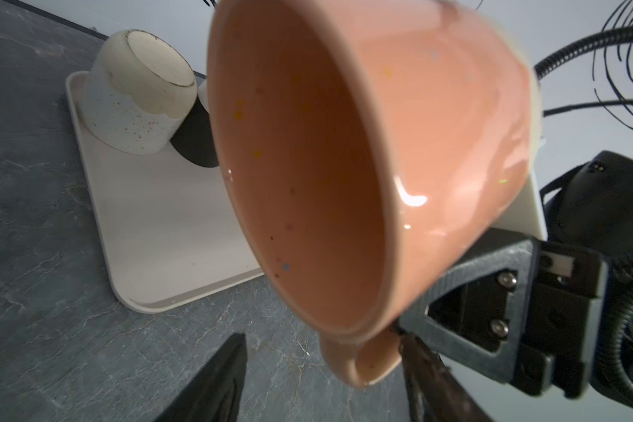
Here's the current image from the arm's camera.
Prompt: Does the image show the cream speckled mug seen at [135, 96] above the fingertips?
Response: Yes.

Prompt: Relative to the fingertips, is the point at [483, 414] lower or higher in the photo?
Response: The point at [483, 414] is lower in the photo.

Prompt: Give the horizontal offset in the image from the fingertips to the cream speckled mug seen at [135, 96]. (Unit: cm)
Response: Estimate: 17.8 centimeters to the left.

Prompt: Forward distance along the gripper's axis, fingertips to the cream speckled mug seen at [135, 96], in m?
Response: About 0.201 meters, forward only.

